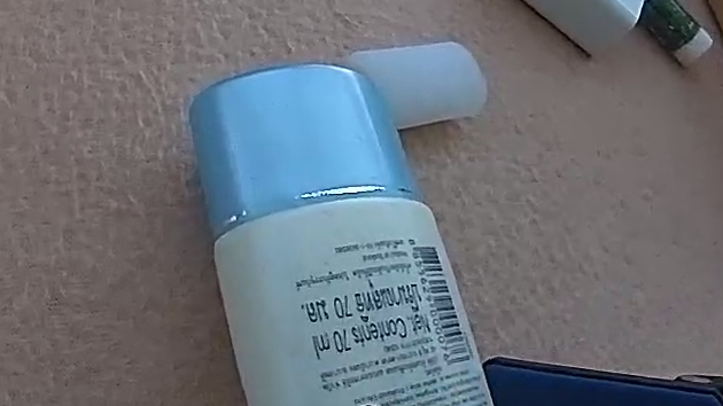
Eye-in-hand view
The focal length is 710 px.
Q: To pick up the light-blue cap at (305, 132), how wide is it across?
(A) 37 mm (B) 9 mm (C) 18 mm
A: (A) 37 mm
Q: In this picture, how far from the camera is the light-blue cap at (305, 132)?
(A) 120 mm (B) 235 mm
A: (A) 120 mm
